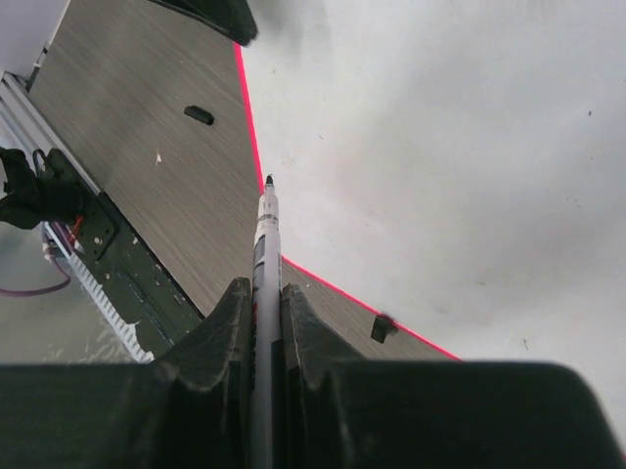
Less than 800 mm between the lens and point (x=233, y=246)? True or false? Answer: true
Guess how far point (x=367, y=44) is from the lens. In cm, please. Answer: 21.8 cm, roughly.
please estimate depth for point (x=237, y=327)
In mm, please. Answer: The camera is 98 mm from point (x=237, y=327).
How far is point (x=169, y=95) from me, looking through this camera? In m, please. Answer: 0.542 m, roughly.
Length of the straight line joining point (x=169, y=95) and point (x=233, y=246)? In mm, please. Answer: About 223 mm.
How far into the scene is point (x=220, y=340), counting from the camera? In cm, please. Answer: About 9.1 cm from the camera.
